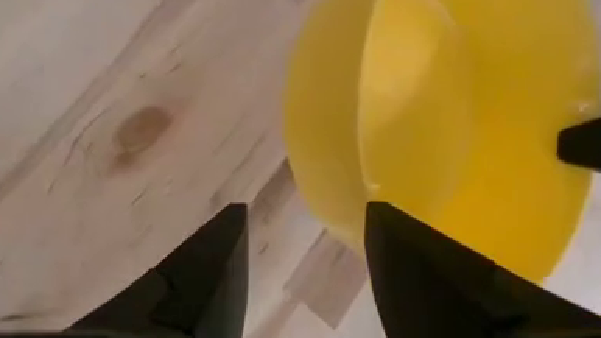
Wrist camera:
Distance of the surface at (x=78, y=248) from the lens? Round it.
0.22 metres

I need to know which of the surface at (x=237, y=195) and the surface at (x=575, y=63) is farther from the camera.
The surface at (x=237, y=195)

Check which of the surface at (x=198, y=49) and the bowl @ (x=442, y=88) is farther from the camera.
The surface at (x=198, y=49)

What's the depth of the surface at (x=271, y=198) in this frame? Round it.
0.27 metres

